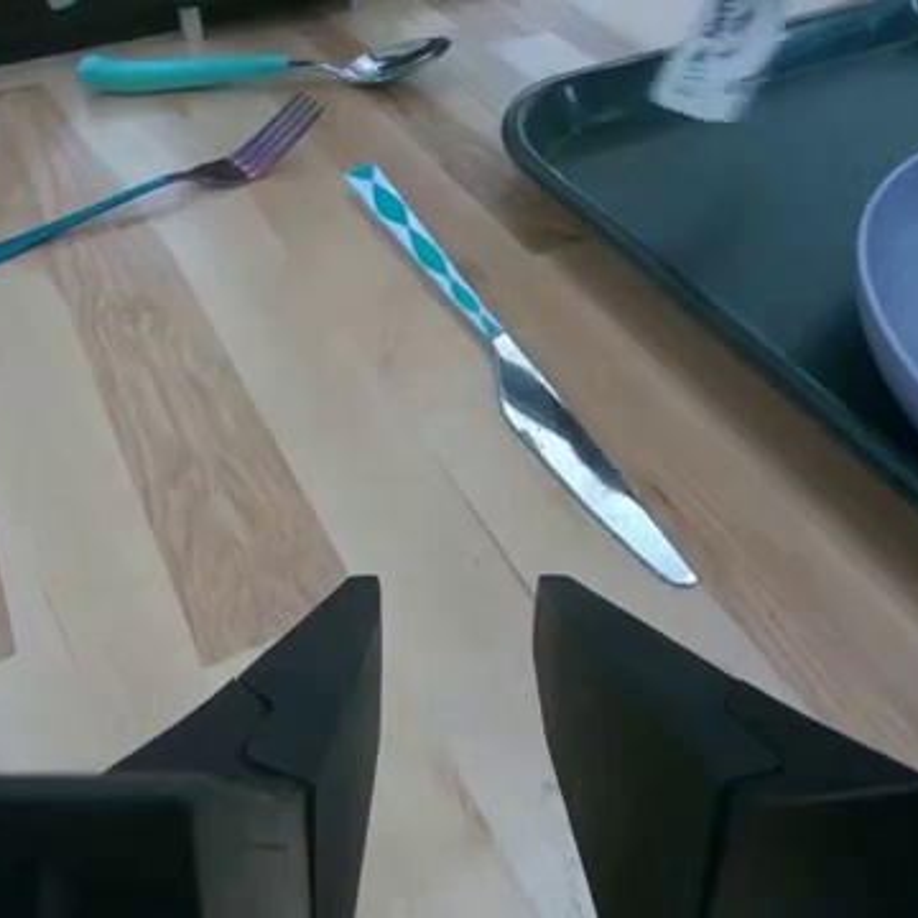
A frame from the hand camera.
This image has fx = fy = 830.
fingertips to the knife seen at (521,383) along approach axis ... 17.6 cm
the knife seen at (521,383) sideways correction ... 3.6 cm to the right
